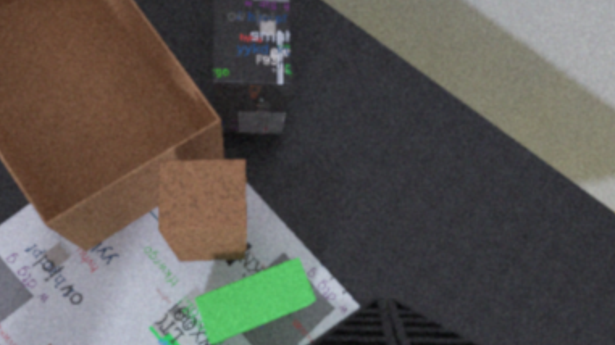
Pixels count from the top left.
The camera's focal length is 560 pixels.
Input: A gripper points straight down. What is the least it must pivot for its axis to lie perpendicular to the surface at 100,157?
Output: 0°
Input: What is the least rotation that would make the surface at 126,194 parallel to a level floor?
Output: 90°
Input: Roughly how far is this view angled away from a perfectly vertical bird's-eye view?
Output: 19°
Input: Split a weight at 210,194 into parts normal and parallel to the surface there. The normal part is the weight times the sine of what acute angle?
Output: 90°
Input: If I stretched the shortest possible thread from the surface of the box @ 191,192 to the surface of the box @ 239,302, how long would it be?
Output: 2.3 centimeters
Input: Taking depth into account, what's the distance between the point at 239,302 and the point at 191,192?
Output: 11.3 centimeters
